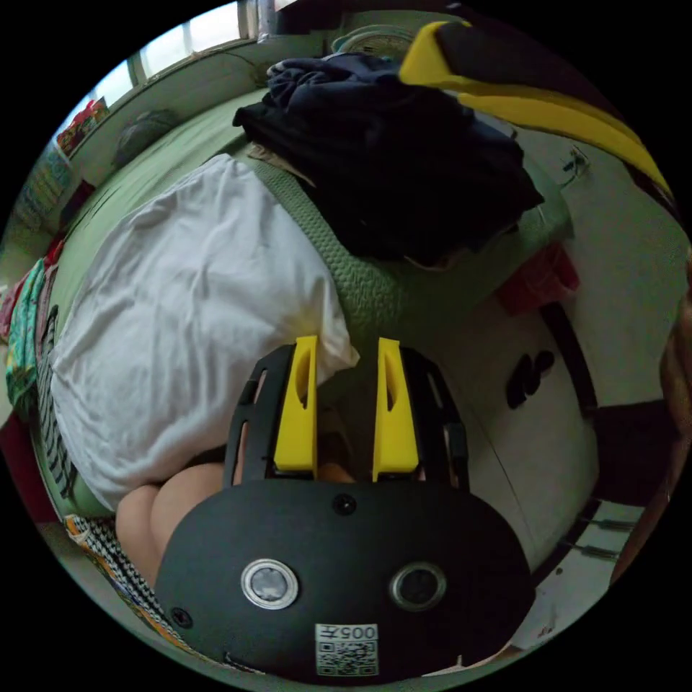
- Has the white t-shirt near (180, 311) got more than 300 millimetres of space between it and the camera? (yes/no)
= No
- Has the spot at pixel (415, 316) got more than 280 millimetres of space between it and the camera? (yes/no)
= No
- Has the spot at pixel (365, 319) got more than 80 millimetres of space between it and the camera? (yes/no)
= Yes
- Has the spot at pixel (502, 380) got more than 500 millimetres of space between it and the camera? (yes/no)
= Yes
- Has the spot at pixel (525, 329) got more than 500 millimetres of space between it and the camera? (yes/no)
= Yes
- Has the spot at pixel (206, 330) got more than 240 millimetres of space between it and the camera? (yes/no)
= No
